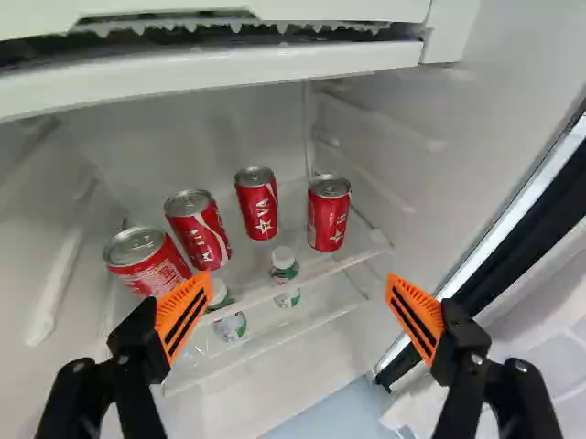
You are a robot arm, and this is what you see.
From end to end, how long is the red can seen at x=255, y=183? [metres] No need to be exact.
0.11 metres
